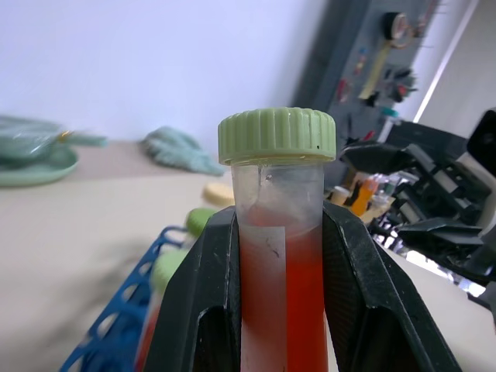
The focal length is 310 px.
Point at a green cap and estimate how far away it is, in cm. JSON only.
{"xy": [276, 133], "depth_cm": 7.4}
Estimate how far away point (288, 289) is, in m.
0.08
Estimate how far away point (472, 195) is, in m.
0.22
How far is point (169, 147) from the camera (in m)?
0.68
